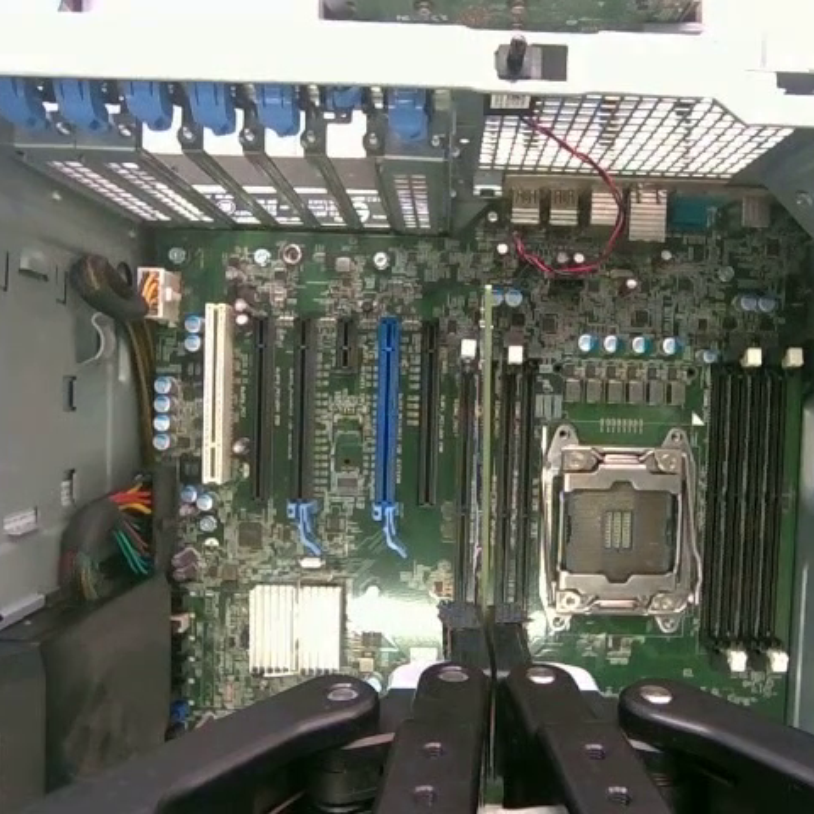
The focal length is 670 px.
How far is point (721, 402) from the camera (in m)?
0.33
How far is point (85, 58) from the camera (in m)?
0.17
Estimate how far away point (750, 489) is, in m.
0.33
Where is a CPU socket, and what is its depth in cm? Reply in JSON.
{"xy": [619, 541], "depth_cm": 33.1}
